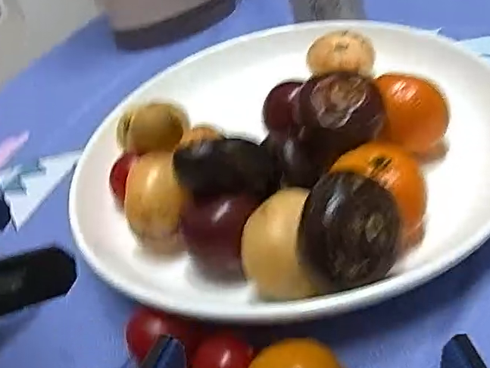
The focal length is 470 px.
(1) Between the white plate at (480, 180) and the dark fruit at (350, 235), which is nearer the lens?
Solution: dark fruit
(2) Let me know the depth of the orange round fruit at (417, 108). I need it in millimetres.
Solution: 222
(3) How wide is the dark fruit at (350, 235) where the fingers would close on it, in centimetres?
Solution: 3.6
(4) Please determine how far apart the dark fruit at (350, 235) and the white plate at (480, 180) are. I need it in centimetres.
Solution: 10.0
